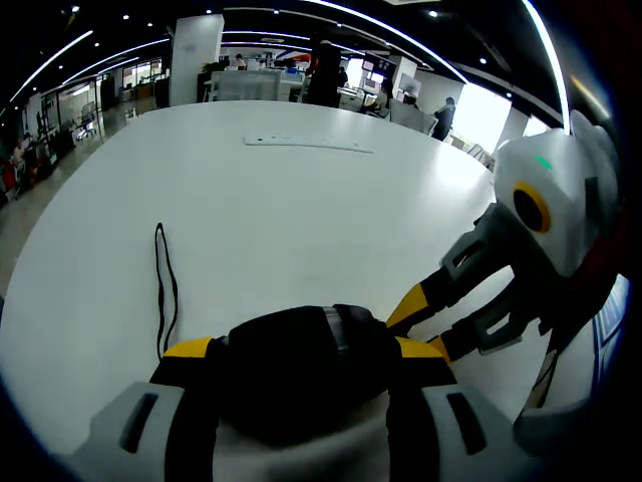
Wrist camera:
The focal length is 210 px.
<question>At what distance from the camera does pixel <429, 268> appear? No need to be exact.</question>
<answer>22 cm</answer>
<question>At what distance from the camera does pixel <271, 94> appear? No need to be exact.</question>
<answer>123 cm</answer>
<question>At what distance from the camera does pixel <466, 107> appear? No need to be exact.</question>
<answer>348 cm</answer>
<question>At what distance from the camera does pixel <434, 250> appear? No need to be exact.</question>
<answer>25 cm</answer>
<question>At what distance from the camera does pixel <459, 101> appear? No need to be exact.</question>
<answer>356 cm</answer>
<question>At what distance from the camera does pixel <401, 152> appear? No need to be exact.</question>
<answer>55 cm</answer>
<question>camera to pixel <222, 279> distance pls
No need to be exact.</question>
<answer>16 cm</answer>
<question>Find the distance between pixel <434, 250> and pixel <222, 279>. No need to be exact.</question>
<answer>25 cm</answer>
